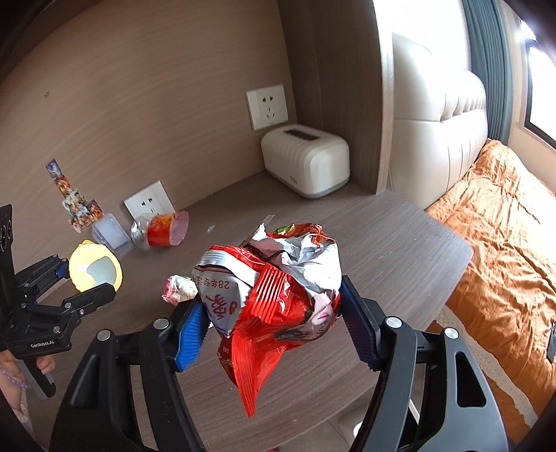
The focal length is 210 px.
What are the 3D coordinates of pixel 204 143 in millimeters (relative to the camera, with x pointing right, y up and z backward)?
(-141, 164, -373)

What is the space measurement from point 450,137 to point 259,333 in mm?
844

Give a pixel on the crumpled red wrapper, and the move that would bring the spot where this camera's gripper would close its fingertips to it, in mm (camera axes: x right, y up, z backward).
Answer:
(274, 284), offset (-2, 13, 43)

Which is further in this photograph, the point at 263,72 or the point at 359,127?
the point at 263,72

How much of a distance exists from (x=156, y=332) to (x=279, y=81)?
1.526 ft

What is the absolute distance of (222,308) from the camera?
8.2cm

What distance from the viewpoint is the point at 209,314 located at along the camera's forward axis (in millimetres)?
86

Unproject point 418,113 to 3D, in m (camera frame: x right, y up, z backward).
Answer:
(0.365, 0.298, -0.404)

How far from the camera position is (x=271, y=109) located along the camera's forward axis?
39.6 cm

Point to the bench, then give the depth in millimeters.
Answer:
(399,243), 272 millimeters

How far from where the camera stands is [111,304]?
0.26m

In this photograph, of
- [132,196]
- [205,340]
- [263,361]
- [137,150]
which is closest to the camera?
[263,361]

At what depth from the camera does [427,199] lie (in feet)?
1.80

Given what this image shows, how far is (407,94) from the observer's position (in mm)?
378

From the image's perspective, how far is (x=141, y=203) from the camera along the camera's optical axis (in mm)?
354

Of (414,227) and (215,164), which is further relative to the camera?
(215,164)

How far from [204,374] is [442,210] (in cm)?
76.3

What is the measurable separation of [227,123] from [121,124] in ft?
0.67

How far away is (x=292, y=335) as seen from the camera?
0.09 m
